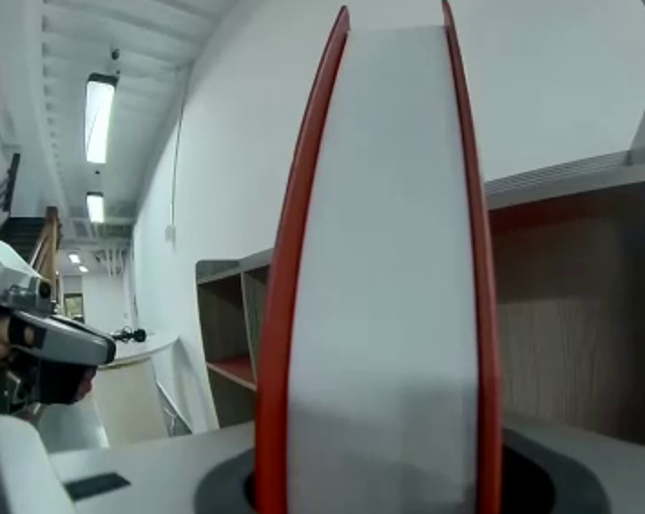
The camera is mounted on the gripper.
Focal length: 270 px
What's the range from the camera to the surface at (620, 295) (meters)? Maybe 0.169 meters.
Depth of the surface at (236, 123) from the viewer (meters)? 0.945 meters.
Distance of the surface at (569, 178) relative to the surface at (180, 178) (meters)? roughly 1.814 meters
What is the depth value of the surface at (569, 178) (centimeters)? It's 12.9 centimeters away.
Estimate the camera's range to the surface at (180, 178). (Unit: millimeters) Looks like 1586 millimeters.
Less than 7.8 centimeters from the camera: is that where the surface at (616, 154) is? no
